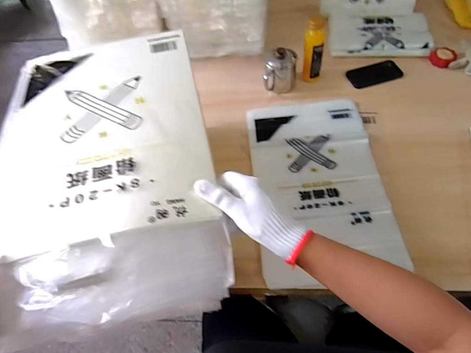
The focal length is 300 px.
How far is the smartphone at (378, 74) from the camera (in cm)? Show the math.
Edge pixels: (349, 81), (399, 68)
True size across the view ≈ 15.3 cm
Apparent size = √((399 − 349)² + (81 − 68)²) = 52 px
Distance = focal length × true size / apparent size = 300 × 15.3 / 52 = 88.3 cm
